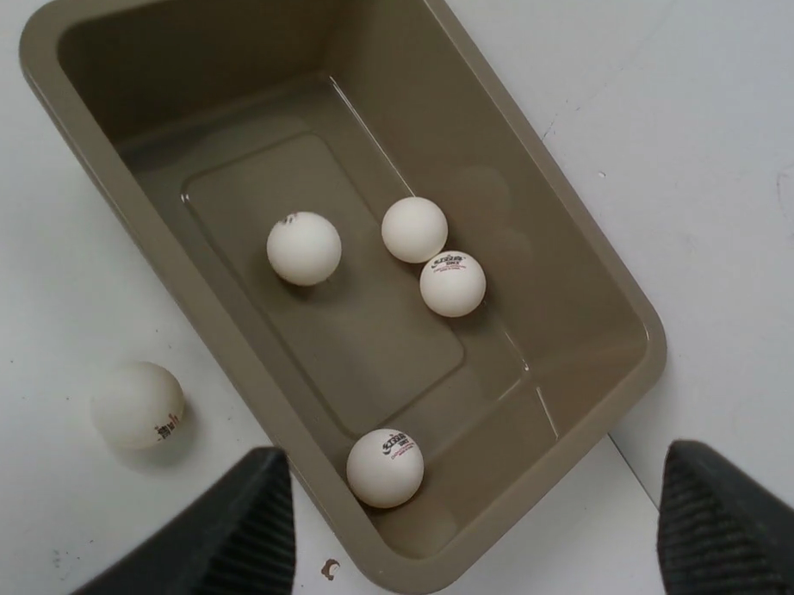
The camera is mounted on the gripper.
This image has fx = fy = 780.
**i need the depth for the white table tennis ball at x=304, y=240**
41.6cm

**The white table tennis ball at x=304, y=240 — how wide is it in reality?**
4.0cm

